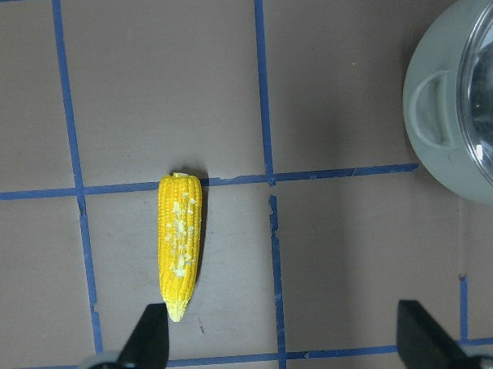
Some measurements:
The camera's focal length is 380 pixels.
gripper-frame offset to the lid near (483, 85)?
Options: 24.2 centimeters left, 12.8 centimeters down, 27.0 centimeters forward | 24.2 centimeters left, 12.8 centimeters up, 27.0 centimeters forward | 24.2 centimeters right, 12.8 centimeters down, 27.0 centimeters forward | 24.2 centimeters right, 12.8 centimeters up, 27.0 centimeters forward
24.2 centimeters right, 12.8 centimeters up, 27.0 centimeters forward
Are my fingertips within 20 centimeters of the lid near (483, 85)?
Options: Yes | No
No
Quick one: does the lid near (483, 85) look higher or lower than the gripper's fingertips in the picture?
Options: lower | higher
higher
